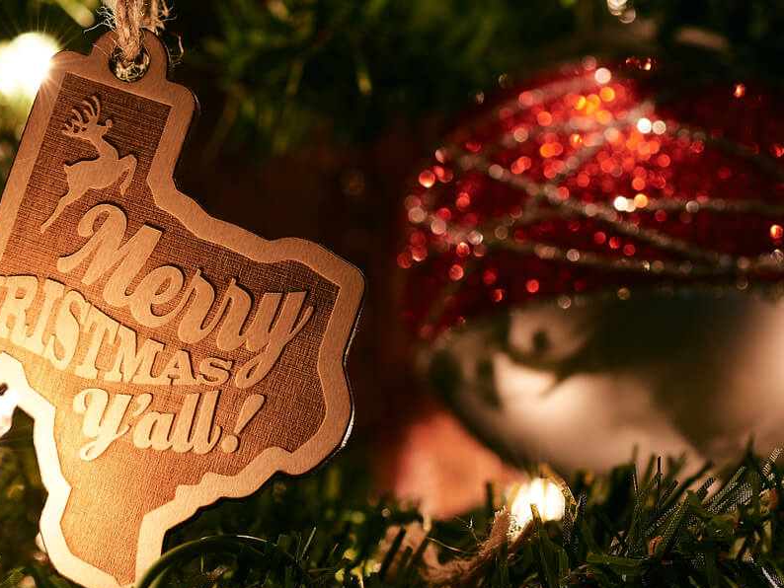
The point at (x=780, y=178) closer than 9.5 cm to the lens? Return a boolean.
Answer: False
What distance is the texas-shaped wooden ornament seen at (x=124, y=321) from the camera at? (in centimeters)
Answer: I'd estimate 14.4 cm.
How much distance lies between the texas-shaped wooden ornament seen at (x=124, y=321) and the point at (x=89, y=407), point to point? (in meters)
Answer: Around 0.014 m, point to point.
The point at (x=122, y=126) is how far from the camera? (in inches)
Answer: 5.8 in, roughly.
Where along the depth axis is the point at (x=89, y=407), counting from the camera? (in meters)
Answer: 0.142 m, roughly.
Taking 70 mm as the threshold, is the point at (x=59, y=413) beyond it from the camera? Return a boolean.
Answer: True
